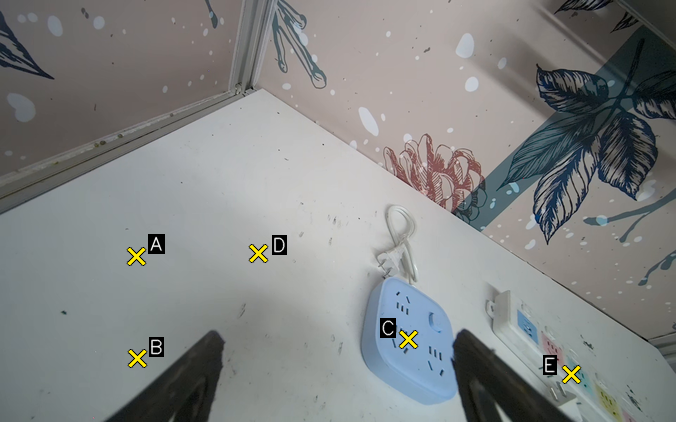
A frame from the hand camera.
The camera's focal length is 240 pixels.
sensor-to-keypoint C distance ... 9.3 inches.
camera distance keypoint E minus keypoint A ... 4.7 inches.
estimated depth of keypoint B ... 6.4 inches.
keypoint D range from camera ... 9.9 inches.
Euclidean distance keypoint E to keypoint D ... 17.2 inches.
